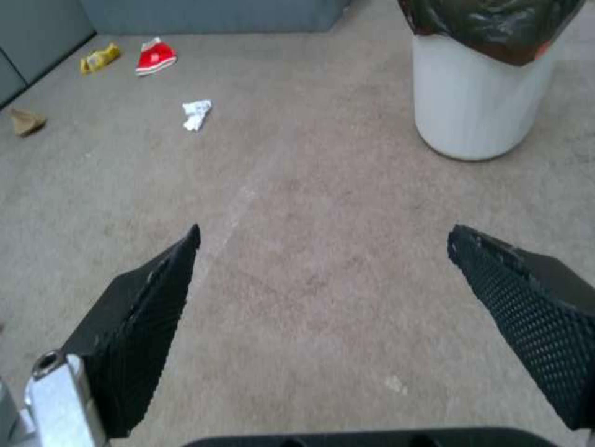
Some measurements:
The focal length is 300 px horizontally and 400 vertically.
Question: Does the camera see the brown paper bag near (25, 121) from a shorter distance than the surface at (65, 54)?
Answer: Yes.

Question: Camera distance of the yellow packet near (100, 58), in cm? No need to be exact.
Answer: 139cm.

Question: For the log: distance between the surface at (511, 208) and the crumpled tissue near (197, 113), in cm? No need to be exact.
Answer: 81cm.

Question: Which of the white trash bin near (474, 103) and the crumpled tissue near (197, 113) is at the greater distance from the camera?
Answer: The crumpled tissue.

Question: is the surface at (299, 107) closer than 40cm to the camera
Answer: No.

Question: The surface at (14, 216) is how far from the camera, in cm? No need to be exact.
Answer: 86cm.

